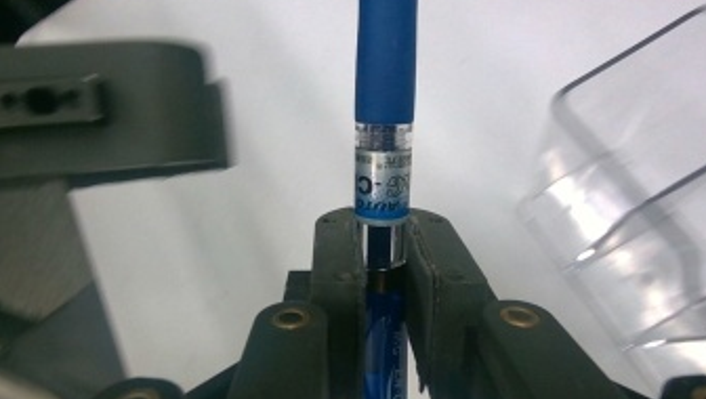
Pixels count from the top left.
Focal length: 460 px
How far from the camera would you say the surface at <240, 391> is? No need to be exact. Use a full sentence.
The distance between the camera and the surface at <240, 391> comes out to 6 cm.
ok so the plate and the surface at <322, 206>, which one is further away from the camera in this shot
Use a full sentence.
I don't see the plate anywhere in the frame.
